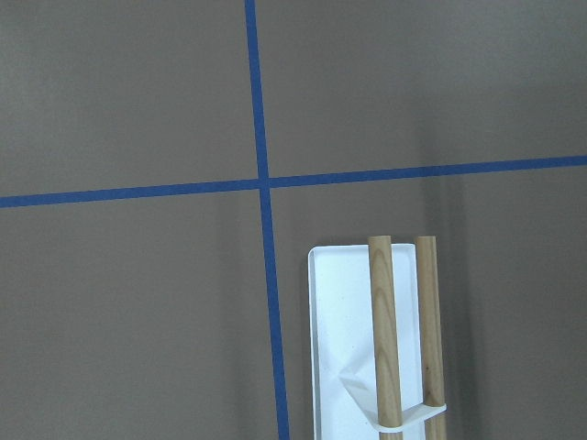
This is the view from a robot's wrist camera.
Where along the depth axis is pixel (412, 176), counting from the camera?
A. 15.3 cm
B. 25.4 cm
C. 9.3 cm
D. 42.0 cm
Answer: D. 42.0 cm
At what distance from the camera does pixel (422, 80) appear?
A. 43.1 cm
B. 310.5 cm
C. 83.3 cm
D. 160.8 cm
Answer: A. 43.1 cm
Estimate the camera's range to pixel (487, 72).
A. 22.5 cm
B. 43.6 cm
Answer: B. 43.6 cm
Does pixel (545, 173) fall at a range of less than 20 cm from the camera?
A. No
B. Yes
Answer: A. No
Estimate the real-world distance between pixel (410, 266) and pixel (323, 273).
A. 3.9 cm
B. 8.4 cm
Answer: B. 8.4 cm
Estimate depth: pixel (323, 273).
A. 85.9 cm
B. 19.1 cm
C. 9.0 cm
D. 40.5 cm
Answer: D. 40.5 cm
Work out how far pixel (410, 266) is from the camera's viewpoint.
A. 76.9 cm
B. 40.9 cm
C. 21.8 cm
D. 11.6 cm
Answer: B. 40.9 cm
